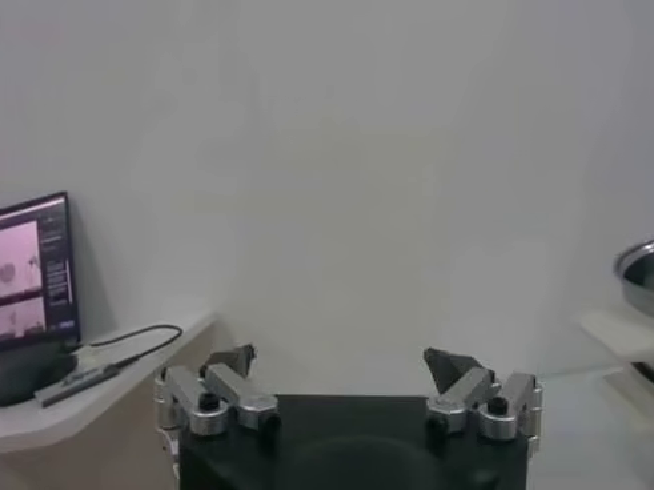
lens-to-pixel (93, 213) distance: 769 mm
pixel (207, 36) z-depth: 706 mm
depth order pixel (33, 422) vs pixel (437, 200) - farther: pixel (437, 200)
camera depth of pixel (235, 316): 731 mm
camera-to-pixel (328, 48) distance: 668 mm
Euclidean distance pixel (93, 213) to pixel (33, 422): 445 mm
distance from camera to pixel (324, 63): 671 mm
